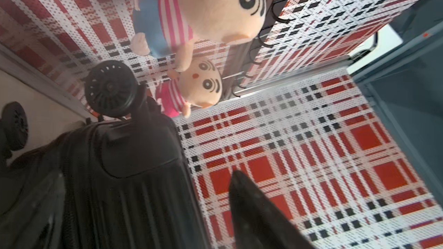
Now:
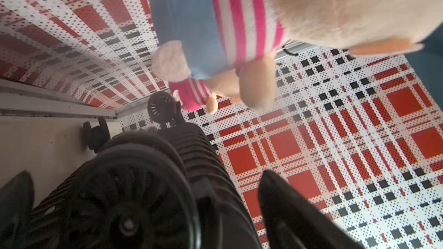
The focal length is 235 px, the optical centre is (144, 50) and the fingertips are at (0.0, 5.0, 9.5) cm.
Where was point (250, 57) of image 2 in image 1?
[178, 43]
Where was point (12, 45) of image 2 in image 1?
[49, 46]
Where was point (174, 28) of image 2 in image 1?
[141, 26]
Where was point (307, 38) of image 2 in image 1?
[202, 34]
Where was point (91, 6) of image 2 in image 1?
[102, 23]
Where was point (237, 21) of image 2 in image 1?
[169, 24]
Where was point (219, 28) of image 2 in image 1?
[162, 27]
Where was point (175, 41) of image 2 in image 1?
[141, 33]
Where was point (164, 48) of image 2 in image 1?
[136, 36]
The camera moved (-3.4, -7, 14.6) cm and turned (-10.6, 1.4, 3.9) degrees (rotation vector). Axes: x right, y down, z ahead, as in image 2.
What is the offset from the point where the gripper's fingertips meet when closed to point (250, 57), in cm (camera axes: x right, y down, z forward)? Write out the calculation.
In image 1: (178, 43)
Lens distortion: small
With the camera's turn undone = (178, 43) rotated by (10.6, -1.4, -3.9) degrees = (171, -3)
Disparity in x = 171 - 250 = -79 px
Pixels from centre = 171 - 144 = 27 px
Depth = (focal length × move right - pixels from centre × move ahead) / disparity = (235 × (-3.4) - 27 × 14.6) / (-79) = (-799 - 394.2) / (-79) = -1193.2 / (-79) = 15.1 cm
Right of the camera = (x - centre x) × depth / focal length = (250 - 144) × 15.1 / 235 = 6.8 cm
Down from the camera = (y - centre y) × depth / focal length = (57 - 50) × 15.1 / 235 = 0.4 cm
Offset = (right, down, depth) - fingertips = (6.8, 0.4, 15.1) - (0.0, 5.0, 9.5) = (6.8, -4.6, 5.6) cm
Would the fingertips close on that exact spot? no
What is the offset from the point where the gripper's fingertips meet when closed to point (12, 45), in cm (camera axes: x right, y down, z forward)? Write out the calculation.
In image 1: (49, 46)
Lens distortion: small
With the camera's turn undone = (49, 46) rotated by (10.6, -1.4, -3.9) degrees = (39, 9)
Disparity in y = 9 - 45 = -36 px
Pixels from centre = 9 - 50 = -41 px
Depth = (focal length × move down - pixels from centre × move ahead) / disparity = (235 × (-7) - (-41) × 14.6) / (-36) = (-1645 - (-598.6)) / (-36) = -1046.4 / (-36) = 29.1 cm
Right of the camera = (x - centre x) × depth / focal length = (12 - 144) × 29.1 / 235 = -16.3 cm
Down from the camera = (y - centre y) × depth / focal length = (45 - 50) × 29.1 / 235 = -0.6 cm
Offset = (right, down, depth) - fingertips = (-16.3, -0.6, 29.1) - (0.0, 5.0, 9.5) = (-16.3, -5.6, 19.6) cm
Would the fingertips close on that exact spot? no
